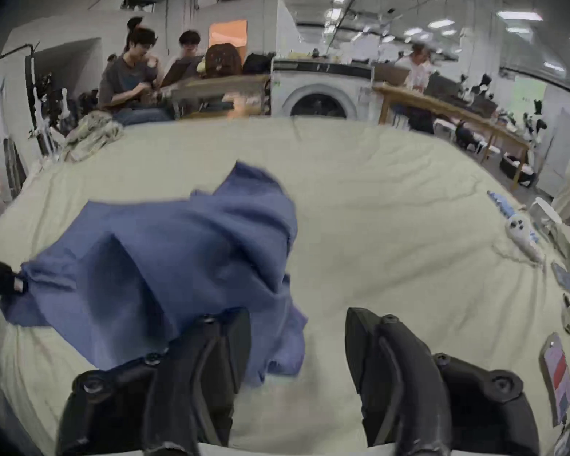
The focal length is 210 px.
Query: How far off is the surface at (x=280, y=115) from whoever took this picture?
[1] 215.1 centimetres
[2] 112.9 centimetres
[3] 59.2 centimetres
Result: [2] 112.9 centimetres
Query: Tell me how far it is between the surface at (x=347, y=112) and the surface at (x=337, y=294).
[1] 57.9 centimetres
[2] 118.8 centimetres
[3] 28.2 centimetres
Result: [2] 118.8 centimetres
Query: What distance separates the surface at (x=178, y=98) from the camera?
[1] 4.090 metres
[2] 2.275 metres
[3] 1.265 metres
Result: [3] 1.265 metres
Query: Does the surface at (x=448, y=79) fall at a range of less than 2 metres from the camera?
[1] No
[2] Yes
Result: [2] Yes
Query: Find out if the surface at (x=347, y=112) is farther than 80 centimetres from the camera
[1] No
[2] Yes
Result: [2] Yes
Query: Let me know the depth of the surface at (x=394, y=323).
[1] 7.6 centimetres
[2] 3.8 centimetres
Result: [1] 7.6 centimetres
